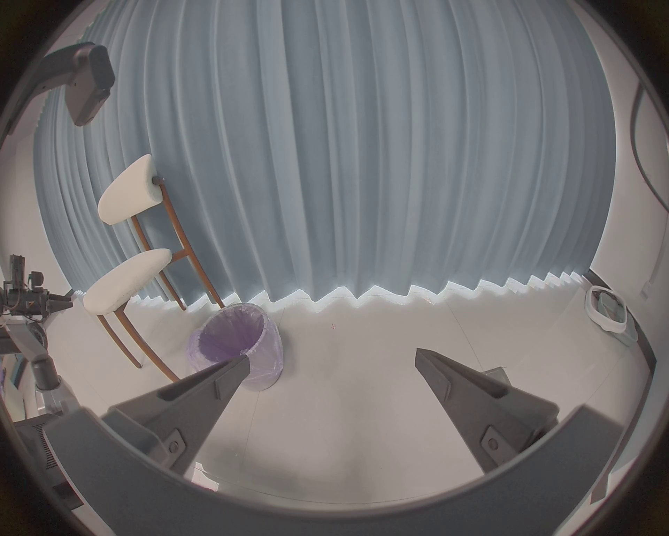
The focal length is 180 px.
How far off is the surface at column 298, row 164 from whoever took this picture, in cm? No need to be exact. 51 centimetres
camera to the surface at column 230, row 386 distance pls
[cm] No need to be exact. 7 centimetres
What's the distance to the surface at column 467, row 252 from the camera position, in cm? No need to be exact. 74 centimetres
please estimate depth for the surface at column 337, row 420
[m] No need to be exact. 0.44 metres
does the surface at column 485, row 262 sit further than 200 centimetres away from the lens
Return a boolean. False
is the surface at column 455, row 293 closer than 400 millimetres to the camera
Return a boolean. False
